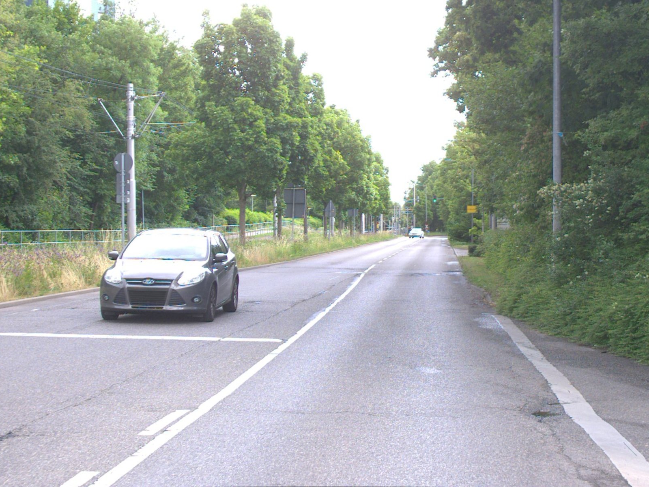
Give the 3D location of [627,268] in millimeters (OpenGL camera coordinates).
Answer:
(4181, -340, -19178)

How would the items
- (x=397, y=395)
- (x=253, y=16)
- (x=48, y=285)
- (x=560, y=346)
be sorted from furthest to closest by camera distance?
(x=253, y=16)
(x=48, y=285)
(x=560, y=346)
(x=397, y=395)

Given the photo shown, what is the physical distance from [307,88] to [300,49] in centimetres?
198

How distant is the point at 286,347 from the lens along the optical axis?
18025mm

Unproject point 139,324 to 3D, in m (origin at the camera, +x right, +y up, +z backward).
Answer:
(-2.91, -1.27, -21.81)

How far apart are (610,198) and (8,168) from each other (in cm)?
5849

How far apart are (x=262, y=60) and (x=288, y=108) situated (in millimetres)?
2371

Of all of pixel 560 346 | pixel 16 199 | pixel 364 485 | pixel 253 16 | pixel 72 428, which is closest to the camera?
pixel 364 485

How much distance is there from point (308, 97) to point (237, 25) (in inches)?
506

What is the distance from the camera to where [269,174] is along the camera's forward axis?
57104 millimetres

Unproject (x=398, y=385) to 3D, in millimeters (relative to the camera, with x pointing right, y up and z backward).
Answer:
(736, -1403, -13830)

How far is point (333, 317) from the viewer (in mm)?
24350

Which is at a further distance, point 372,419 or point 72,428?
point 372,419

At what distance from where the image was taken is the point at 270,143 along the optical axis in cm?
5664

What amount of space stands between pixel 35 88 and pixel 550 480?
229 ft

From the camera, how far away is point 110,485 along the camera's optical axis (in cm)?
833

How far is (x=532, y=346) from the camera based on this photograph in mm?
18971

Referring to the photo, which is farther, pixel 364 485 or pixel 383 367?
pixel 383 367

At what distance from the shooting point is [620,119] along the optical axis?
839 inches

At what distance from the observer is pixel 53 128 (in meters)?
73.5

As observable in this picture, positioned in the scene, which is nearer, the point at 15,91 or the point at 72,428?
the point at 72,428

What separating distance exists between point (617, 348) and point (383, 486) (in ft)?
34.1

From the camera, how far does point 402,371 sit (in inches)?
594
